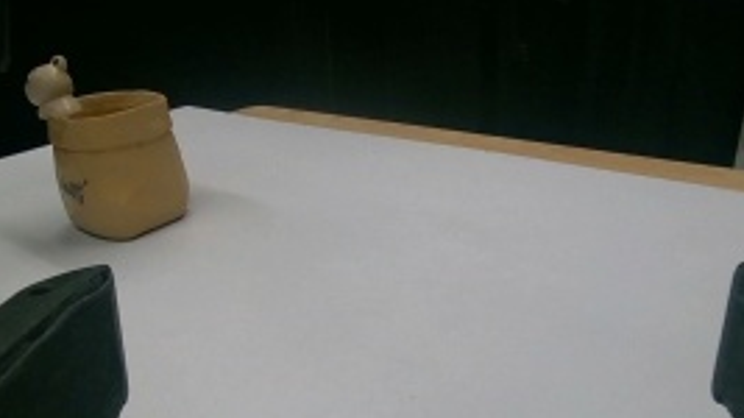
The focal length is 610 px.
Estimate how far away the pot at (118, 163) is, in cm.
36.2
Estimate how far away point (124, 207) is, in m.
0.364
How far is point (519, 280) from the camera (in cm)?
29.7
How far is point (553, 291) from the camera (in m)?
0.286
